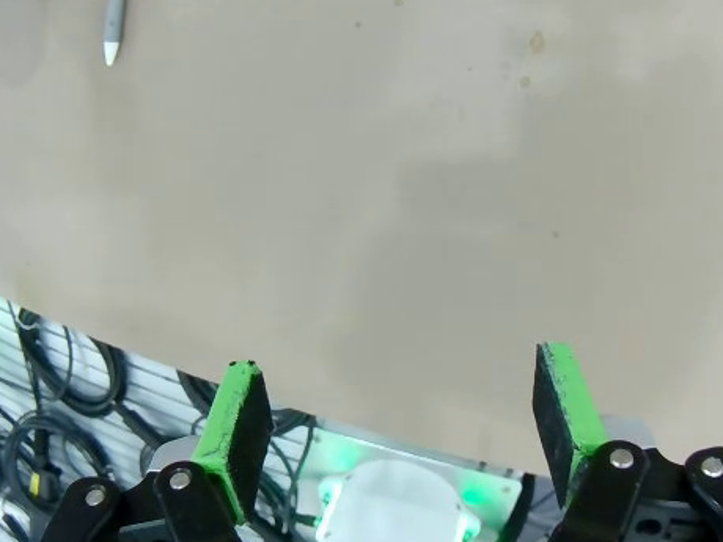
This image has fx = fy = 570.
Of the two, the spot at pixel x=610, y=115 and the spot at pixel x=178, y=536, which is closest to the camera?
Answer: the spot at pixel x=178, y=536
If you stretched a string from the spot at pixel x=36, y=418 straight to the spot at pixel x=46, y=47, how long would it be, in millimetres?
Answer: around 598 mm
What's the camera's distance to the spot at pixel x=11, y=137, in millimetres?
Answer: around 396 mm
which is nearer, the spot at pixel x=513, y=530 or the spot at pixel x=46, y=47
Answer: the spot at pixel x=46, y=47
From the camera's viewpoint, is the spot at pixel x=378, y=206 closer in than the spot at pixel x=36, y=418?
Answer: yes
